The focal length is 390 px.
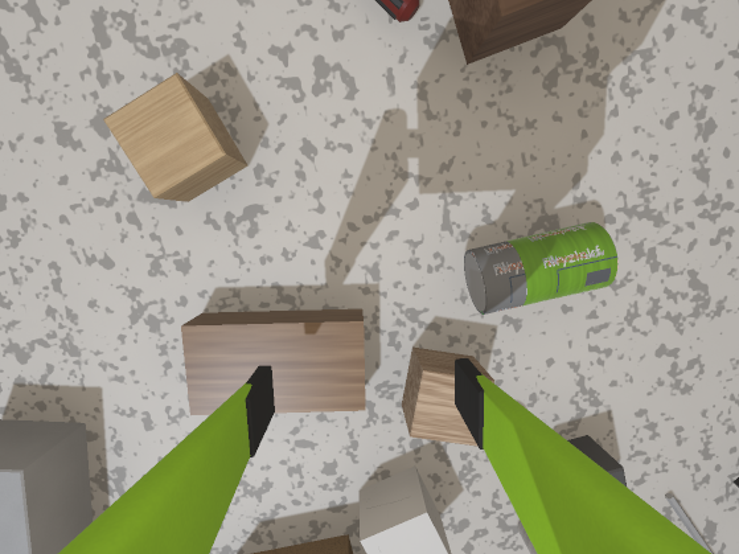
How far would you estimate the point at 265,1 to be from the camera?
18.7cm

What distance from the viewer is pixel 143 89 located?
0.19 metres

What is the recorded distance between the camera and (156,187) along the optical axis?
16.1 cm

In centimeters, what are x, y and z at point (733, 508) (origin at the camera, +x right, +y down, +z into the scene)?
(22.1, 14.1, 23.7)

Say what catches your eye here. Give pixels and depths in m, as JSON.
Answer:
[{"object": "battery", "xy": [540, 267], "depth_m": 0.177}, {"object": "block", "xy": [284, 341], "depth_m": 0.183}, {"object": "box", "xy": [7, 507], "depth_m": 0.171}, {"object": "hex key", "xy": [693, 530], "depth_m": 0.233}, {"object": "cube", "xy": [176, 140], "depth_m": 0.159}]

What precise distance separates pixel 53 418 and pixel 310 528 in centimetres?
16.1

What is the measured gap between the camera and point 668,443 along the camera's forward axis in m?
0.23

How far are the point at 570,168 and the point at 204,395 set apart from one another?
218 mm

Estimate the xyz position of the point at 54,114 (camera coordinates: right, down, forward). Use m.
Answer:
(-0.156, -0.080, 0.189)

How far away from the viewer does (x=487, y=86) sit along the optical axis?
196mm

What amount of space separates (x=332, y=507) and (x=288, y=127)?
0.708ft

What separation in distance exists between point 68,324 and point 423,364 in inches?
7.55

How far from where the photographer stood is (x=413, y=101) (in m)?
0.20

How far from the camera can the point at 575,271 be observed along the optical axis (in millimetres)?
178

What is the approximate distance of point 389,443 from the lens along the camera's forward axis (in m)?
0.22
